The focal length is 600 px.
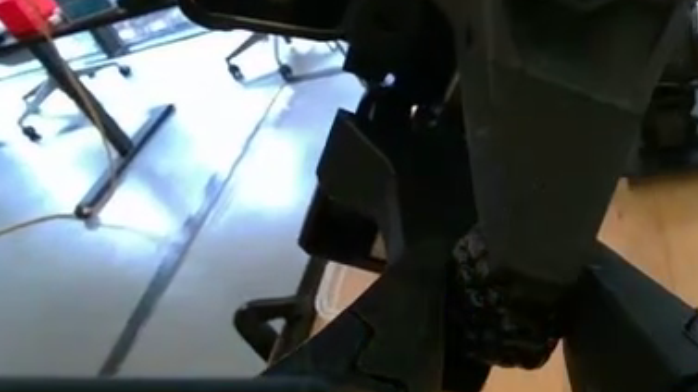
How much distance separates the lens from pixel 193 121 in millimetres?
3160

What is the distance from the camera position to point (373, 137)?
0.569 ft

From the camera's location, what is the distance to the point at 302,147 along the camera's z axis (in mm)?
2592

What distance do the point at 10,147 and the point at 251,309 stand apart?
3.643 metres

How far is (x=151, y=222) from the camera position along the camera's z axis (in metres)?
2.593

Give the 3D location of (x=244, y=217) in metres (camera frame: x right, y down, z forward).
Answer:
(-0.380, 0.077, 2.375)

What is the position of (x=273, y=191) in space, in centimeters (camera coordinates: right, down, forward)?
(-28.5, -2.1, 243.1)

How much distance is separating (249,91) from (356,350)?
3.188 meters

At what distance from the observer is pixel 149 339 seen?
2074mm

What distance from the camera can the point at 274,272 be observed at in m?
2.072

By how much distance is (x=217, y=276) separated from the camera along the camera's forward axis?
2.174 m

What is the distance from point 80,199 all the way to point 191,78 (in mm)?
971

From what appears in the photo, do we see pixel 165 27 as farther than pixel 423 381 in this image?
Yes

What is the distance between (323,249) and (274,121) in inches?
105.90

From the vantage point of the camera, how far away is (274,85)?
3.115m

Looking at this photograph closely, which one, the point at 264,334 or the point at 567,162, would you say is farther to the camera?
the point at 264,334

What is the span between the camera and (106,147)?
326.9 cm

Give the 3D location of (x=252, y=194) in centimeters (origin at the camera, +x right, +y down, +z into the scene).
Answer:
(-36.7, -0.7, 246.2)

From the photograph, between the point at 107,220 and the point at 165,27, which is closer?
the point at 107,220

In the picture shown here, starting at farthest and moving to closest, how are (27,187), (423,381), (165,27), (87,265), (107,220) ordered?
(165,27) > (27,187) > (107,220) > (87,265) > (423,381)

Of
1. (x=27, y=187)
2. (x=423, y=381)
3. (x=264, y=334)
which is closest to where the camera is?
(x=423, y=381)

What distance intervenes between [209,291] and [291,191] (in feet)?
1.588
